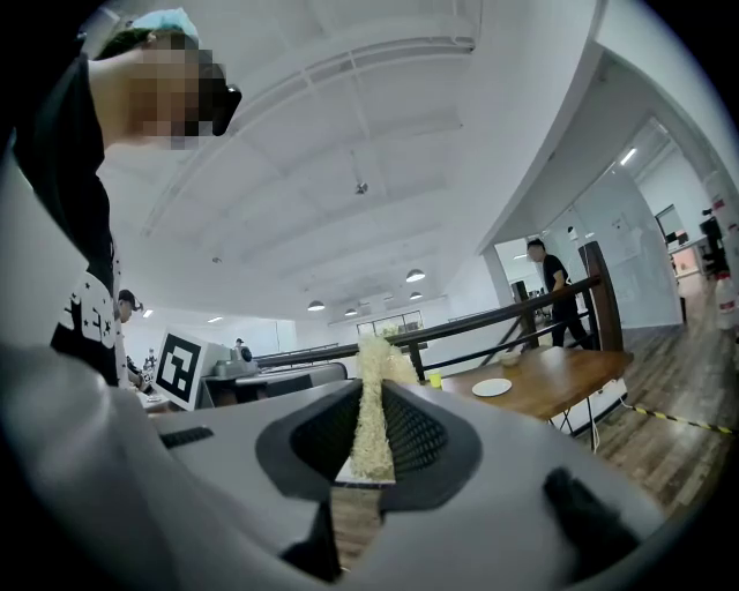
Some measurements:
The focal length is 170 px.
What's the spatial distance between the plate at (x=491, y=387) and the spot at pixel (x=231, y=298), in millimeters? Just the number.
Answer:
6025
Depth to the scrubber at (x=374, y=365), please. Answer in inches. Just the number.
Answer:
4.1
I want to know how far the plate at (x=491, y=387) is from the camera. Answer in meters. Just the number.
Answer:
0.577
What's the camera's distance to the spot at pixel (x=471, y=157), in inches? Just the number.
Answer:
79.0
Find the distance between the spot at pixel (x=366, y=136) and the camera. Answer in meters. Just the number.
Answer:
2.031
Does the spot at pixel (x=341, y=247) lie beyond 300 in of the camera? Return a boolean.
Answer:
false
